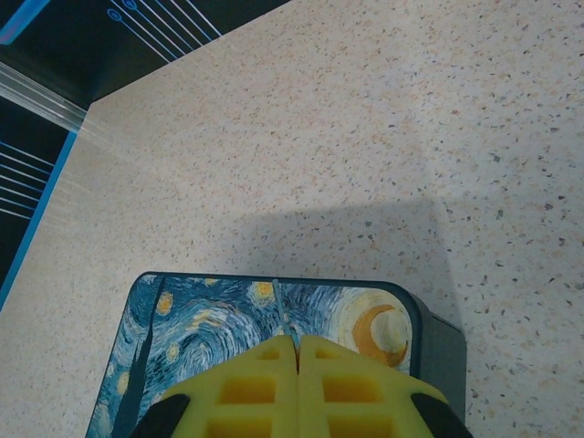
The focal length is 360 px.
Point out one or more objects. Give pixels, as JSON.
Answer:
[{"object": "key", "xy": [285, 311]}]

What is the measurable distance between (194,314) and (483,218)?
0.501 ft

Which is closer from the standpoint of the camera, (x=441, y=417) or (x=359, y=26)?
(x=441, y=417)

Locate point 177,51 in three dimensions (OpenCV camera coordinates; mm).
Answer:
(-157, -232, 482)

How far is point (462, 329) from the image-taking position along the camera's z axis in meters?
0.170

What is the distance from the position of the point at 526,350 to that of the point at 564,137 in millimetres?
105

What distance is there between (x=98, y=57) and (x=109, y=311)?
39.6 centimetres

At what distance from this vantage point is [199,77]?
434 mm

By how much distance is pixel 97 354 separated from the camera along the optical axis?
349 millimetres

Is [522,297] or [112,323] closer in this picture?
[522,297]

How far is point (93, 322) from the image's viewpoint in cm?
37.4

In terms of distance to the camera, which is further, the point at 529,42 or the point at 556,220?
the point at 529,42

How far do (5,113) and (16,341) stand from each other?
0.410 metres

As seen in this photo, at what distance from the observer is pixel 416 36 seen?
25.3cm

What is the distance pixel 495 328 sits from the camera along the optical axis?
163mm

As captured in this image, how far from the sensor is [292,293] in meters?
0.143

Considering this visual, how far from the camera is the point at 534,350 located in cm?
15.1

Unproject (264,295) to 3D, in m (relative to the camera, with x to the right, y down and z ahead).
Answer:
(-0.012, 0.031, 0.151)
